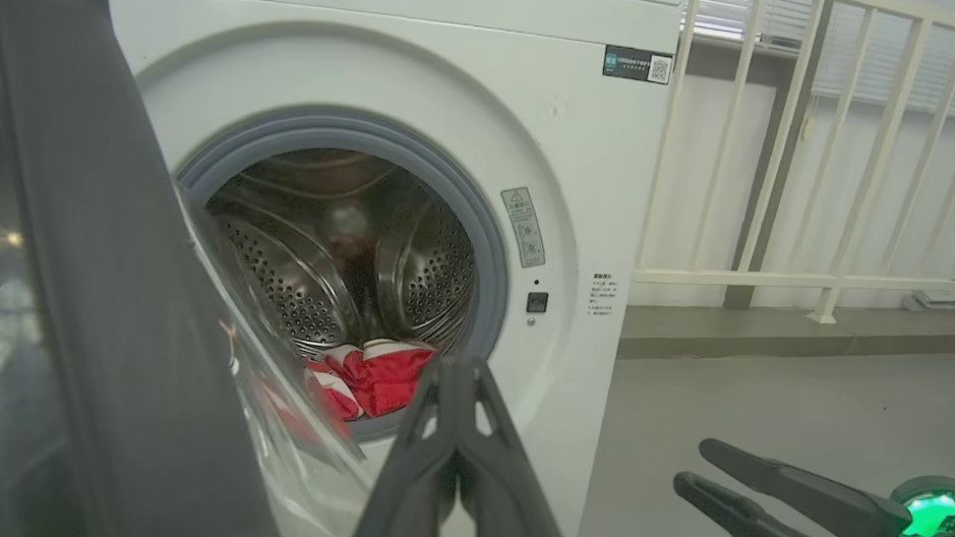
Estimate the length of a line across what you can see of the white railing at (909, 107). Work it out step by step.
Real size ≈ 87.4 cm
Edges: (877, 289), (927, 5)
Size in pixels = √((927 - 877)² + (289 - 5)²) = 288 px
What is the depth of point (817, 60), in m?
1.393
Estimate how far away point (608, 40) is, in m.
0.417
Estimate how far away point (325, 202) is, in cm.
78.2
